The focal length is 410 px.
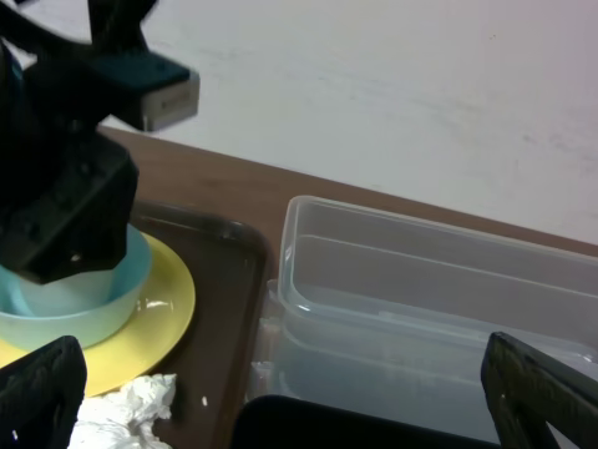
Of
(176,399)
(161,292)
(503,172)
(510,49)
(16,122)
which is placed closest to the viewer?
(16,122)

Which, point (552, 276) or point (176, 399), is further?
point (552, 276)

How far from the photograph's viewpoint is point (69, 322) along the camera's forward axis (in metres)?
0.240

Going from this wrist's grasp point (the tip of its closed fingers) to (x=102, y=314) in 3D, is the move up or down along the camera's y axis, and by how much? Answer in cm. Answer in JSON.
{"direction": "down", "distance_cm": 2.4}

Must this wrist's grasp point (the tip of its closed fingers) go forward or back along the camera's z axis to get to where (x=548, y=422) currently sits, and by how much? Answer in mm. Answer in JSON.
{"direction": "back", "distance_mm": 24}

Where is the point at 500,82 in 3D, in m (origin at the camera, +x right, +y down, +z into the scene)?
(0.259, -0.183, 0.534)

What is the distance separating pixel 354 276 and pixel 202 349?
0.146m

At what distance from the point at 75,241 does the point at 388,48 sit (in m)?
0.474

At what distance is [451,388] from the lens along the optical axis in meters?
0.242

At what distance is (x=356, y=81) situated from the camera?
1.789 feet

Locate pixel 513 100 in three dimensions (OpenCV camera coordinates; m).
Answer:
(0.281, -0.163, 0.543)

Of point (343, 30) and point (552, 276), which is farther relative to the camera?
point (343, 30)

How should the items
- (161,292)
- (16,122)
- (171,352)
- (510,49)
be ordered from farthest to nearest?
(510,49)
(161,292)
(171,352)
(16,122)

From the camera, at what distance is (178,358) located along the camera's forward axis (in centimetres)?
28.1

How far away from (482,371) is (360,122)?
0.510m

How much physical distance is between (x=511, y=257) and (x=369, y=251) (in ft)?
0.381

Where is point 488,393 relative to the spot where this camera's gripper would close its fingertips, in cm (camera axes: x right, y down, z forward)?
(4.8, 0.3, -0.3)

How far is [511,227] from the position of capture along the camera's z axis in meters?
0.622

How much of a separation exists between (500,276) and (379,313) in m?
0.107

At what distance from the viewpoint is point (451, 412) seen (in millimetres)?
254

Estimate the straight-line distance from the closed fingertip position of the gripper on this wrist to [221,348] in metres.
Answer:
0.217

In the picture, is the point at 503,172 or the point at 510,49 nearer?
the point at 510,49

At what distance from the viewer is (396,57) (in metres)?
0.527

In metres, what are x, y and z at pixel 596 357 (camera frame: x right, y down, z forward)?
(0.267, 0.120, 0.378)

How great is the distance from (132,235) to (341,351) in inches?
6.63

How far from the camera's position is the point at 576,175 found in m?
0.587

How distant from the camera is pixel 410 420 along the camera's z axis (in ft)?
0.860
